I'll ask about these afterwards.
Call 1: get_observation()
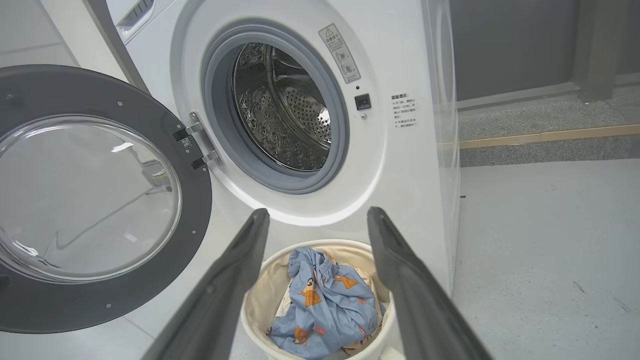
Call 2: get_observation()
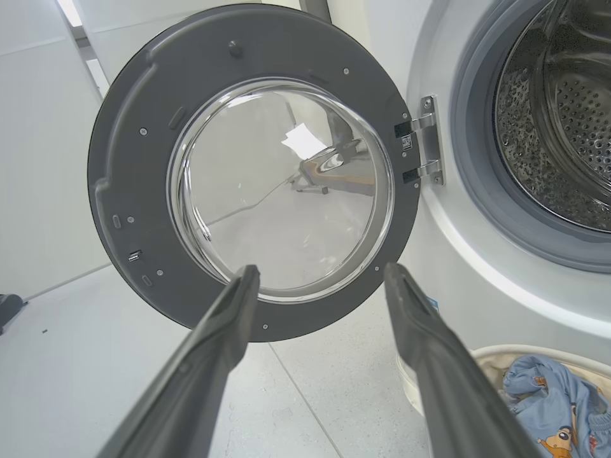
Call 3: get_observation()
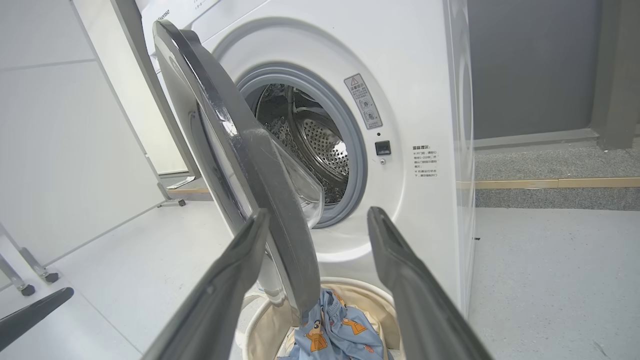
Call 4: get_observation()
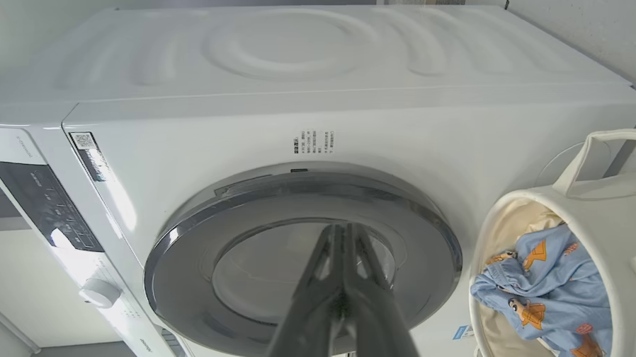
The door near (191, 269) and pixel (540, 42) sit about 67.4 cm from each other.
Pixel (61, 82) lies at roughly 46.6 cm from the camera.
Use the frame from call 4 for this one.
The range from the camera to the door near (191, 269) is 51.7 cm.
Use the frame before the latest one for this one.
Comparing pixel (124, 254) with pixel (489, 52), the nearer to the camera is pixel (489, 52).
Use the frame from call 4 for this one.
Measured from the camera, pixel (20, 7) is 110.1 cm away.
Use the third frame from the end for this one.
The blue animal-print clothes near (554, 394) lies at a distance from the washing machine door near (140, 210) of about 53.4 cm.
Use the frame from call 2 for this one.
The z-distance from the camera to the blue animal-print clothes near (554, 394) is 33.9 cm.
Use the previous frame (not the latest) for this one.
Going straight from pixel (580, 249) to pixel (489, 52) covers 78.1 cm.
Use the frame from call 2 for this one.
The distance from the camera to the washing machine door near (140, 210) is 39.0 cm.
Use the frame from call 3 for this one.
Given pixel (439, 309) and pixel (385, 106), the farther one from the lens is pixel (385, 106).
